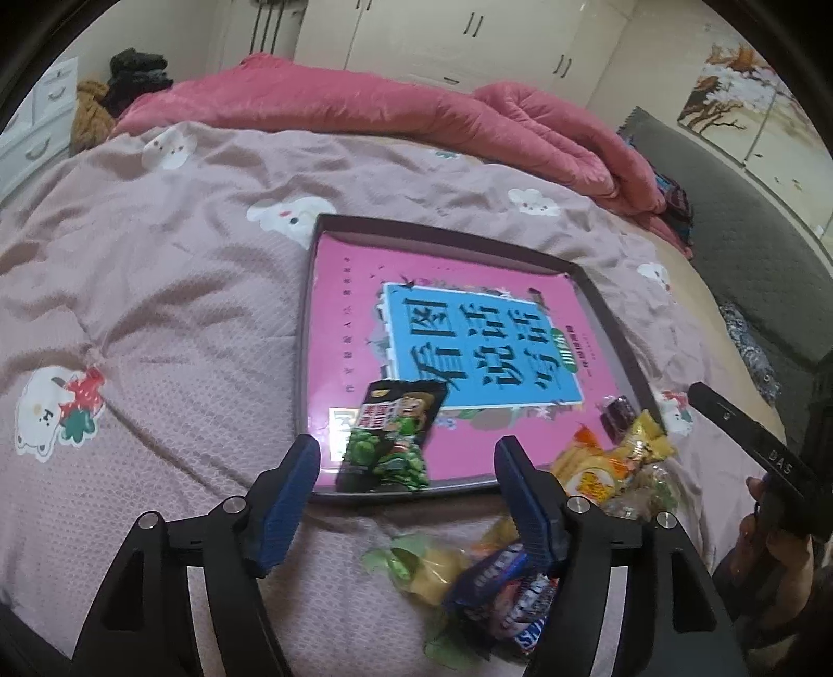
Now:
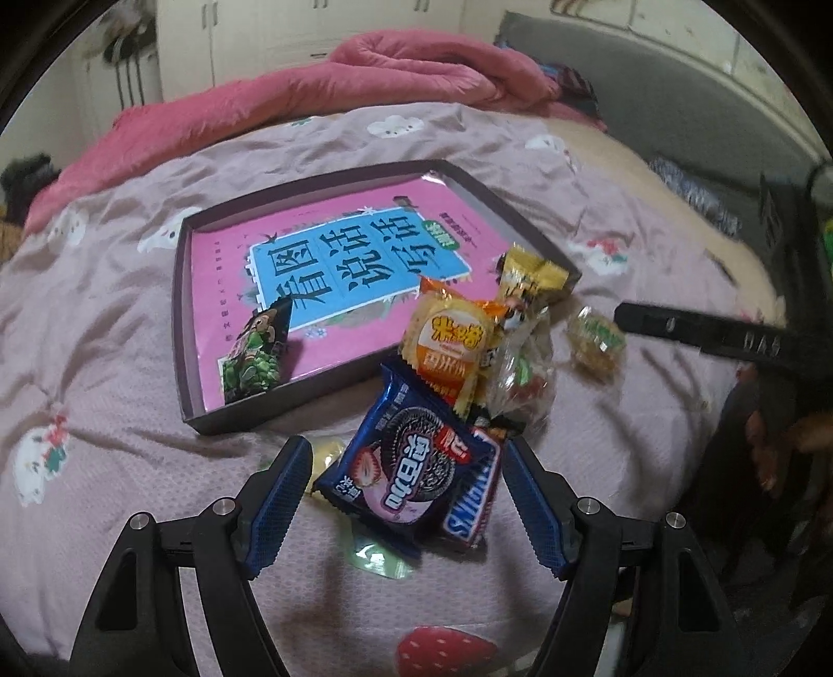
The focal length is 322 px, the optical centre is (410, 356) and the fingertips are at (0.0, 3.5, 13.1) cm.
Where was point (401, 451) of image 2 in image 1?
[529, 584]
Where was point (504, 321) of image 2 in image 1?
[623, 481]
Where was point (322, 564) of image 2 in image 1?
[399, 651]
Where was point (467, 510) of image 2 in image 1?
[536, 626]
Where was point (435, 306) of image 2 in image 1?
[588, 462]
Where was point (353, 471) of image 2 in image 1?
[494, 598]
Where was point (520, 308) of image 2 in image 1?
[634, 472]
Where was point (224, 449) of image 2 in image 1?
[330, 524]
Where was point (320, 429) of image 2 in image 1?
[434, 529]
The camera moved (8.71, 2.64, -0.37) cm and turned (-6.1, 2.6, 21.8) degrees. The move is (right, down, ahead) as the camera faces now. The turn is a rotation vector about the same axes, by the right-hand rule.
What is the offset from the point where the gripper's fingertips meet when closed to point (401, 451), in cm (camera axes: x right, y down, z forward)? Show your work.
In image 1: (529, 584)
Lens distortion: too large to triangulate
Estimated depth: about 13.0 cm
Right of the camera: about -0.4 cm
Down from the camera: about 4.0 cm
Offset = (right, down, depth) - fingertips = (-0.4, 4.0, 13.0) - (0.0, 3.5, 13.1) = (-0.4, 0.5, -0.1) cm
If I closed now, would that point be between the fingertips? yes
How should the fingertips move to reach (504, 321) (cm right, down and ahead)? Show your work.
In image 1: (623, 481)
Lens distortion: too large to triangulate
Estimated depth: about 16.9 cm
Right of the camera: about 5.1 cm
Down from the camera: about -1.9 cm
Offset = (right, down, depth) - fingertips = (5.1, -1.9, 16.9) - (0.0, 3.5, 13.1) = (5.1, -5.4, 3.8) cm
If I closed now, would that point be between the fingertips? no
